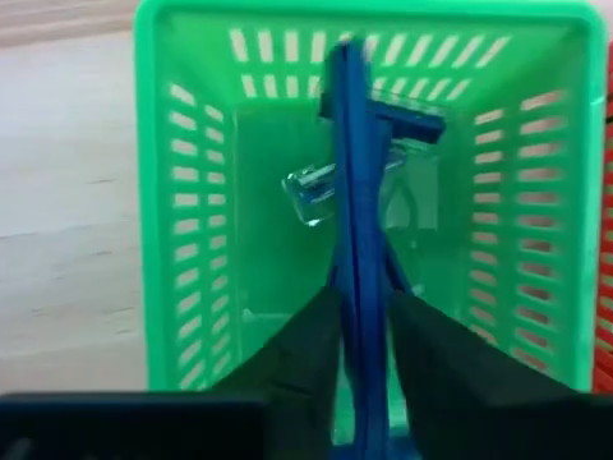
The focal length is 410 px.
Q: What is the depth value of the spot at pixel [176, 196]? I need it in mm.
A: Approx. 112 millimetres
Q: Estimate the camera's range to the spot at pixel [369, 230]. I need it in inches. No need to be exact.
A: Approx. 4 inches
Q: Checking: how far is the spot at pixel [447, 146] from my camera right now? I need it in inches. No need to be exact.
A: Approx. 6 inches
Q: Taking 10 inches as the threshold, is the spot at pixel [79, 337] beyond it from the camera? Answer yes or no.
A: No
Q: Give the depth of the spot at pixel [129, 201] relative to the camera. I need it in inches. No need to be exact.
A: Approx. 6 inches
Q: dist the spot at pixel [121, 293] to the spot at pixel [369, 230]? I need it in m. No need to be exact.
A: Approx. 0.11 metres
